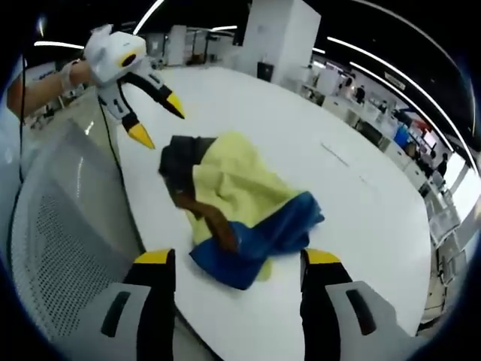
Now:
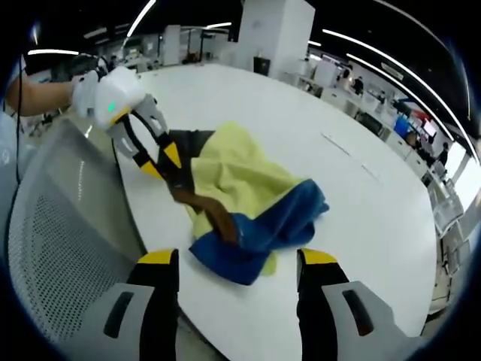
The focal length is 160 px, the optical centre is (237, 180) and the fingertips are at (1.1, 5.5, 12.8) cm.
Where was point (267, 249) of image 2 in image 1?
[263, 256]
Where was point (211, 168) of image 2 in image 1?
[212, 176]
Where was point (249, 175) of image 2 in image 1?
[248, 184]
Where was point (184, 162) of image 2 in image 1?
[186, 169]
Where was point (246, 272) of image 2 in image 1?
[243, 278]
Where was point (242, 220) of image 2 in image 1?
[241, 228]
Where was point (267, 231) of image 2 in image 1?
[264, 239]
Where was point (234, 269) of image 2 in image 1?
[231, 275]
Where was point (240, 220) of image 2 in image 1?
[238, 228]
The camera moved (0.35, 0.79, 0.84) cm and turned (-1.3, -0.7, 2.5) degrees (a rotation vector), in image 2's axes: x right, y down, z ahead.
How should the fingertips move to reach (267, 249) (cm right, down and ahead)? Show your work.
Match in image 1: (263, 256)
Lens distortion: small
Corrected for the turn = (263, 256) rotated by (1.3, 0.7, -2.5) degrees = (268, 251)
Shift in y = 251 - 249 = 2 px, too small to triangulate
Depth ≈ 17.9 cm
Right of the camera ≈ 3.6 cm
Down from the camera ≈ 8.3 cm
Offset = (right, down, depth) - fingertips = (3.6, 8.3, 17.9) - (1.1, 5.5, 12.8) = (2.5, 2.8, 5.1) cm
Would closing now pinch that exact spot? no
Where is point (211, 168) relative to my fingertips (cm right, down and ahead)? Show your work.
Match in image 1: (212, 176)
Lens distortion: small
Corrected for the turn = (212, 176) rotated by (1.3, 0.7, -2.5) degrees = (214, 173)
Shift in y = 173 - 168 = 5 px, too small to triangulate
Depth ≈ 25.1 cm
Right of the camera = (x - centre x) × depth / focal length = (211 - 237) × 25.1 / 160 = -4.1 cm
Down from the camera = (y - centre y) × depth / focal length = (168 - 180) × 25.1 / 160 = -1.9 cm
Offset = (right, down, depth) - fingertips = (-4.1, -1.9, 25.1) - (1.1, 5.5, 12.8) = (-5.2, -7.4, 12.3) cm
Would closing now pinch that exact spot? no
